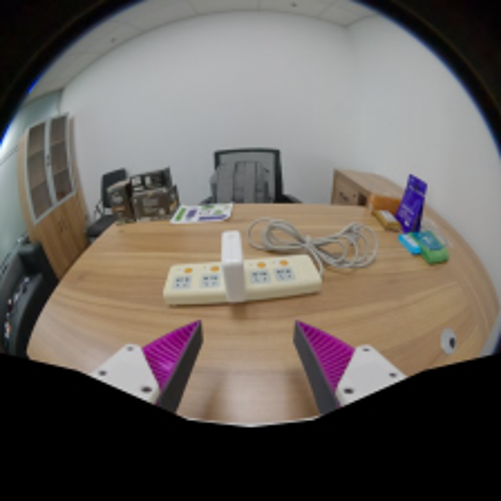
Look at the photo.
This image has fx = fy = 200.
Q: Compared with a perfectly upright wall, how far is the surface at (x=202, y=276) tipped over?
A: 90°.
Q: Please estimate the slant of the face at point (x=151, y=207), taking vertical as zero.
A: 3°.
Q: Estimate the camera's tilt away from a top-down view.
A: 55°.
